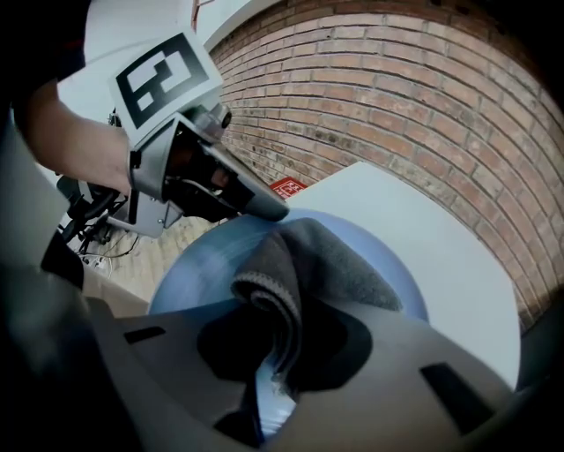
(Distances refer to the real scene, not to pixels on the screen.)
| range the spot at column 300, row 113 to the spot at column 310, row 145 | 15 centimeters. |
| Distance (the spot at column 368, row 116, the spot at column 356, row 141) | 10 centimeters. |
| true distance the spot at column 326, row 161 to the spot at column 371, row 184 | 28 centimeters. |
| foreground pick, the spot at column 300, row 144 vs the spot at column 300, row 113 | The spot at column 300, row 113. |
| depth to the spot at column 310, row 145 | 54 centimeters. |
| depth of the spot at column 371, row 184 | 31 centimeters. |
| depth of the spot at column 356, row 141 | 40 centimeters. |
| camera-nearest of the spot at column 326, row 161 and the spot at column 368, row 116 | The spot at column 368, row 116. |
